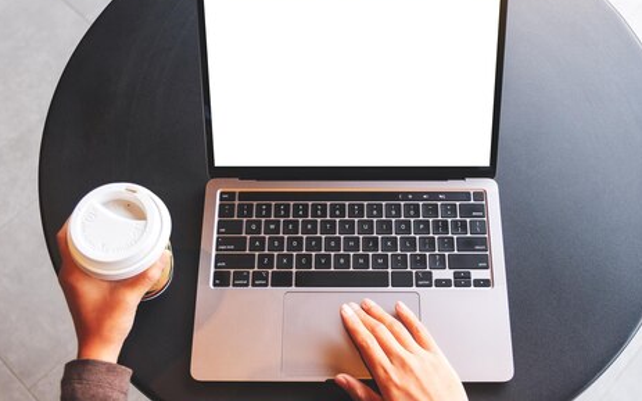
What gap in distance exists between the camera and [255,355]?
0.95m

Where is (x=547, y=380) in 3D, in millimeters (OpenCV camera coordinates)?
(291, 232, 957)

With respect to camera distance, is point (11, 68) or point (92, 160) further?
point (11, 68)

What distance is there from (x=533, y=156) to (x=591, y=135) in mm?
99

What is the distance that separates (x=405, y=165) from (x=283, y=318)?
0.26 m

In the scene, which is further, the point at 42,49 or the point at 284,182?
the point at 42,49

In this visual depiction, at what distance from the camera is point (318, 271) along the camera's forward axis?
0.99 metres

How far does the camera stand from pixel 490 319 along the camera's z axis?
96 cm

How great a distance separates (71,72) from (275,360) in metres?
0.55

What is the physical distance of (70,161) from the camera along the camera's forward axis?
1102 millimetres

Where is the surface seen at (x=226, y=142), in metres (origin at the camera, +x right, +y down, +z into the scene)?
(-0.13, -0.08, 1.01)

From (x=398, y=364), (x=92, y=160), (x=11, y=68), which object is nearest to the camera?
(x=398, y=364)

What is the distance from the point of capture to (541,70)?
1137 mm

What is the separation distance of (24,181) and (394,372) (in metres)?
1.25

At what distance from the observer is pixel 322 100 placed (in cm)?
100

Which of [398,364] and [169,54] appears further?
[169,54]

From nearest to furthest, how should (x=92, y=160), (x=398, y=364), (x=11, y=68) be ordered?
(x=398, y=364), (x=92, y=160), (x=11, y=68)

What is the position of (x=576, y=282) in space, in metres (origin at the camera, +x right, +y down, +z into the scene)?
(0.35, 0.11, 1.01)

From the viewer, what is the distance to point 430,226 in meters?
1.01

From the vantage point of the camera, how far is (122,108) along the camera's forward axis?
1129 mm

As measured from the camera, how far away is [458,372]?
3.08 ft

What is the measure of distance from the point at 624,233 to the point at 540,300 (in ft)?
0.55

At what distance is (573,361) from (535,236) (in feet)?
0.58
